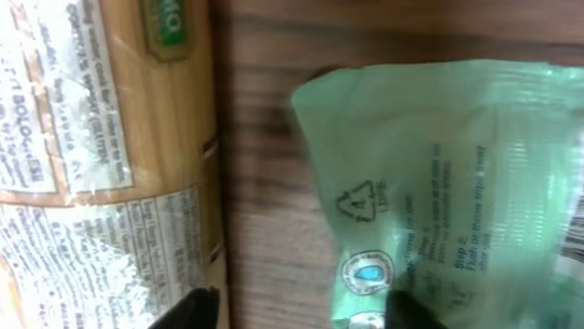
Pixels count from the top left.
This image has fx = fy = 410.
the surface at <463, 81> depth value ... 8 centimetres.
the surface at <229, 267> range from camera ... 12 centimetres.
distance between the surface at <229, 267> and the surface at <463, 81> ... 8 centimetres.
the surface at <173, 257> depth ... 9 centimetres.
lens-to-surface at <277, 6> distance ... 9 centimetres.
